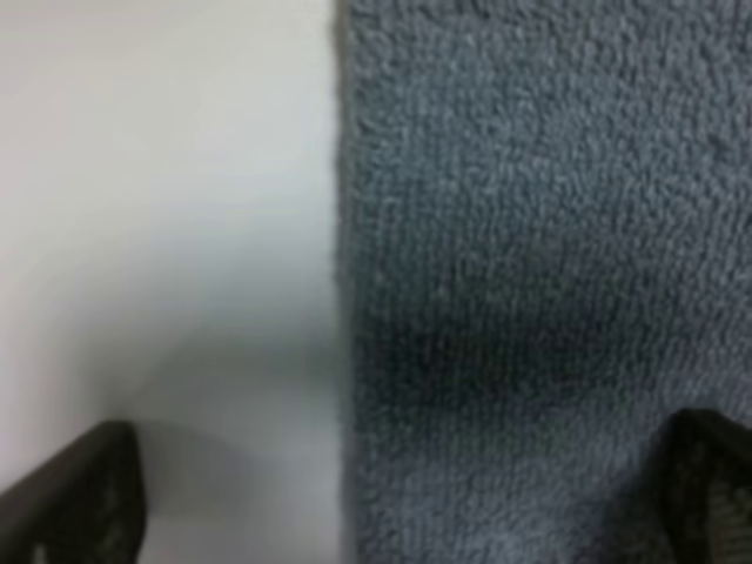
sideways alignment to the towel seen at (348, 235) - 7 mm left
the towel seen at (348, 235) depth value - 105 mm
